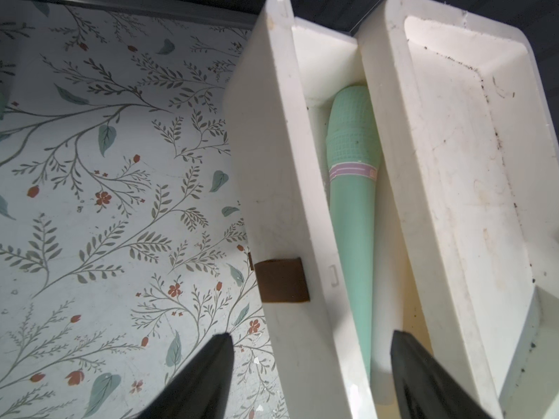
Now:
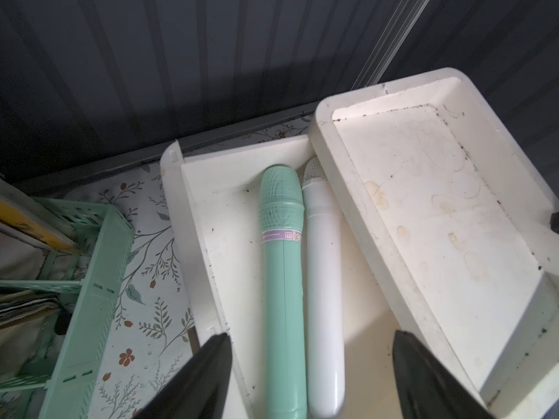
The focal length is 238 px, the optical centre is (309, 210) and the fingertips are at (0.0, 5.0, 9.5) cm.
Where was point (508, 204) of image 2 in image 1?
[524, 209]
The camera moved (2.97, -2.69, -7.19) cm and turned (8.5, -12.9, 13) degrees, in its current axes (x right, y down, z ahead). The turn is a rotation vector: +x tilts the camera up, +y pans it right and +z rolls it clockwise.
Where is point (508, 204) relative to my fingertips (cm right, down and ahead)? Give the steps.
In image 1: (524, 209)
Lens distortion: small
Without the rotation = (524, 209) rotated by (-8.5, 12.9, -13) degrees = (643, 180)
Parallax in x = 643 - 508 = 135 px
Pixels from centre = 643 - 309 = 334 px
Depth = (focal length × move right - pixels from centre × move ahead) / parallax = (238 × 2.97 - 334 × (-7.19)) / 135 = (706.86 - (-2401.46)) / 135 = 3108.32 / 135 = 23.0 cm
Right of the camera ≈ 19.4 cm
Down from the camera ≈ -0.6 cm
From the fingertips = (right, down, depth) - fingertips = (19.4, -0.6, 23.0) - (0.0, 5.0, 9.5) = (19.4, -5.6, 13.5) cm
Between the fingers? no
